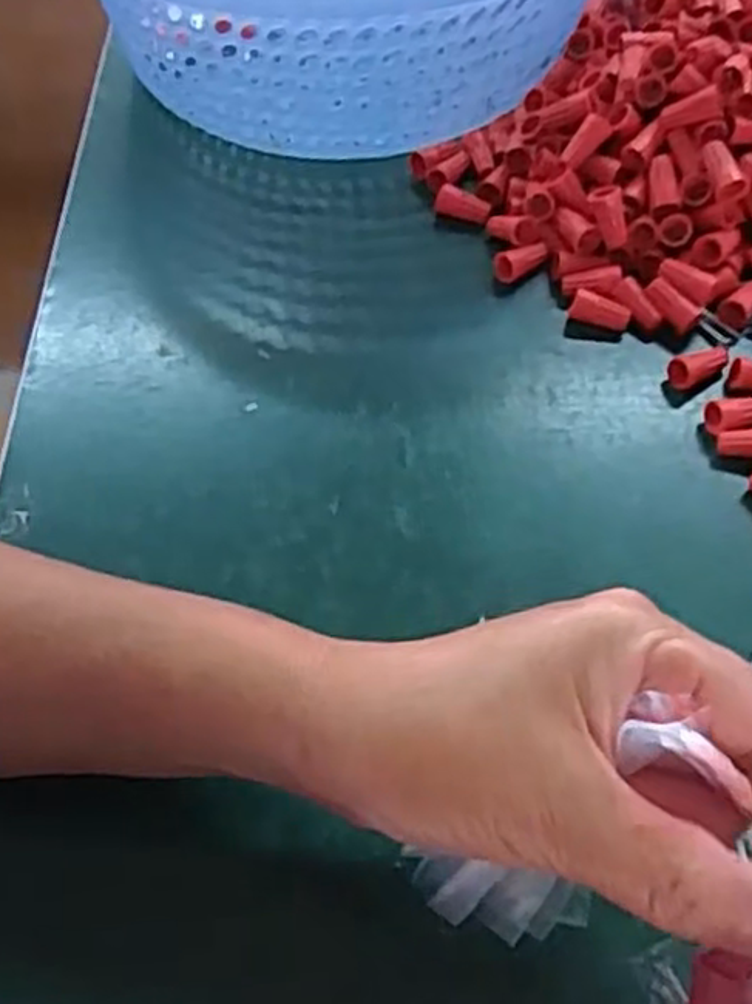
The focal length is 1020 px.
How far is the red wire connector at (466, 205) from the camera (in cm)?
41.8
